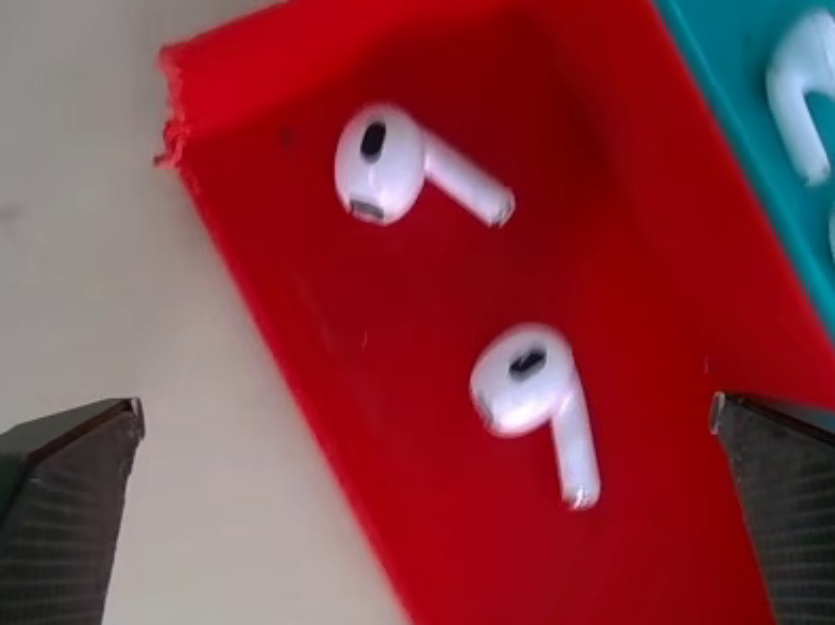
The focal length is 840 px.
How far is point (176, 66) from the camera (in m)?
0.165
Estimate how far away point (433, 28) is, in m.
0.202
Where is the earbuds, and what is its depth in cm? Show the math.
Position in the image: (530, 388)
Edges: (498, 435), (585, 406)
Size in pixels = sqrt((585 - 498)**2 + (435 - 406)**2) = 92 px
Physical size ~ 2.2 cm
Distance from the camera = focal length * physical size / size in pixels = 840 * 2.2 / 92 = 20.1 cm
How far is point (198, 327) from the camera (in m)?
0.191
